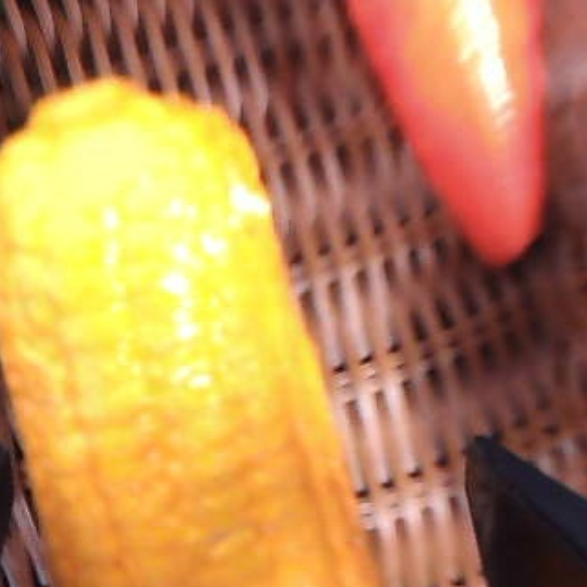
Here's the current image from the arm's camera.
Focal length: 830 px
### Which side of the red-orange carrot, right or left from the camera's view, is nearer to the corn for a hand to reach in?
Left

### Which side should I shove the red-orange carrot from, right or left, so it slides out of the frame across the more distant side edge?
Right

### If the image is read out row by row starting from the top, is the red-orange carrot reached after the corn?
No

### To slip past the corn without contact, should the gripper travel along the left or right part of the frame?
Right

